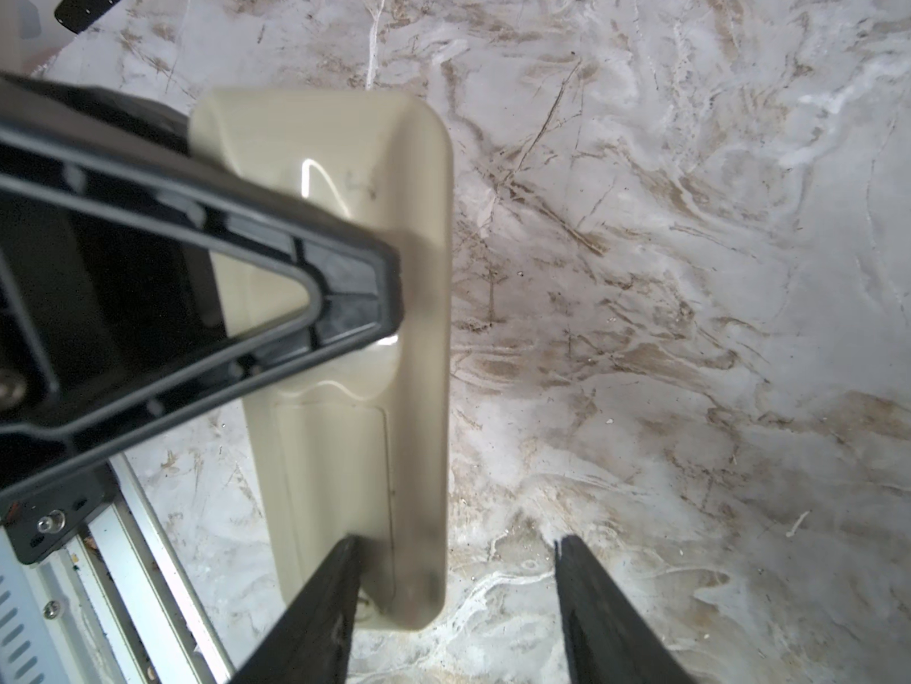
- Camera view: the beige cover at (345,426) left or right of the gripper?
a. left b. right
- a.
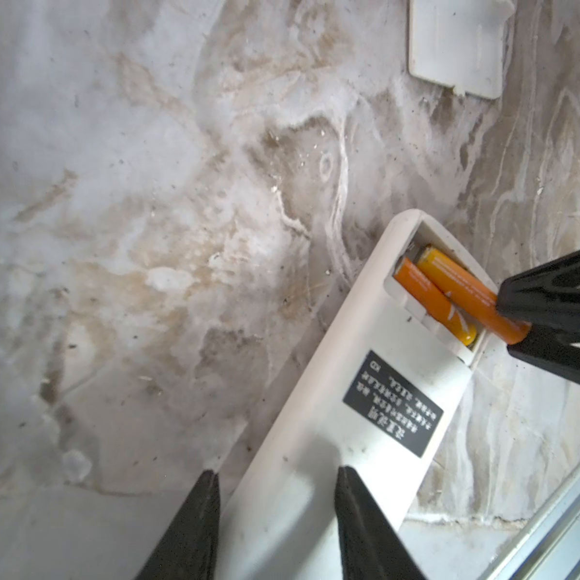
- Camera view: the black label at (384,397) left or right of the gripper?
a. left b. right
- b.
